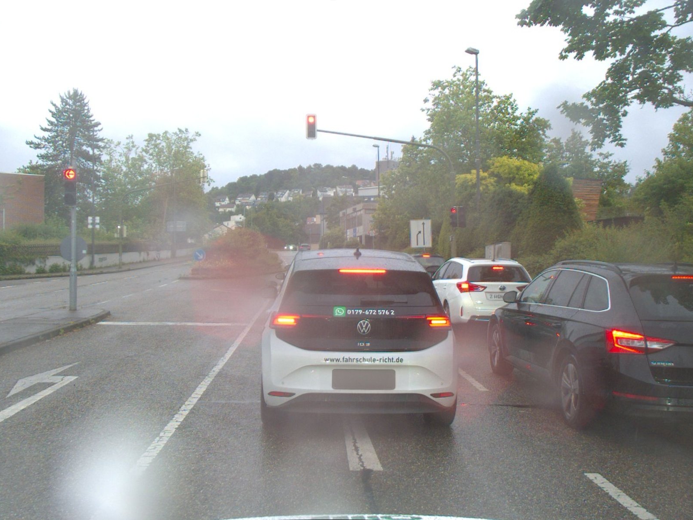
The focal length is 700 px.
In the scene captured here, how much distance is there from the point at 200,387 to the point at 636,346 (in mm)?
4689

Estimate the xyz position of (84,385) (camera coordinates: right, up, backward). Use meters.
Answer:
(-3.06, -1.39, -8.10)

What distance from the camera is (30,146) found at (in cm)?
7758

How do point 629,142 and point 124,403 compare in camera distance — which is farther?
point 629,142

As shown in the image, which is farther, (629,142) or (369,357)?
(629,142)

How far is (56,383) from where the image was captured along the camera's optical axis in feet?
26.4

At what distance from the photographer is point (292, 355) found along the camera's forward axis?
5770mm

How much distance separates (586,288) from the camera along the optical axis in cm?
676

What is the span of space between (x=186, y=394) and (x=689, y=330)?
4909 millimetres

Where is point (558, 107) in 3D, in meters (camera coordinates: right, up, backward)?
(4.66, 3.20, -15.49)

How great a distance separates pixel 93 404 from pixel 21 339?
16.1 feet

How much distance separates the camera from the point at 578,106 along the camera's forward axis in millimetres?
15697

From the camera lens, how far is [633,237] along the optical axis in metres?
20.9

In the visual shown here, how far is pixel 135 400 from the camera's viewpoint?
7.18 m

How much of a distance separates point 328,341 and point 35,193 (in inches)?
3150

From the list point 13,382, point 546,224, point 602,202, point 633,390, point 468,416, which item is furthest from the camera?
point 602,202

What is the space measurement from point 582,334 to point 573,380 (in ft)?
2.62

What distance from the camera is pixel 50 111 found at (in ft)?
259

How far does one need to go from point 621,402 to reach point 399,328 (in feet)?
6.06

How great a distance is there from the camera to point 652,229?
21783 millimetres

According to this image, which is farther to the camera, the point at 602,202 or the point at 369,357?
the point at 602,202

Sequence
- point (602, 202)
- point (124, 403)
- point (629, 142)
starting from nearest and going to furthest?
point (124, 403) → point (629, 142) → point (602, 202)

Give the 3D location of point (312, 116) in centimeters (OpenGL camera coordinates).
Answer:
(-140, 567, -2901)
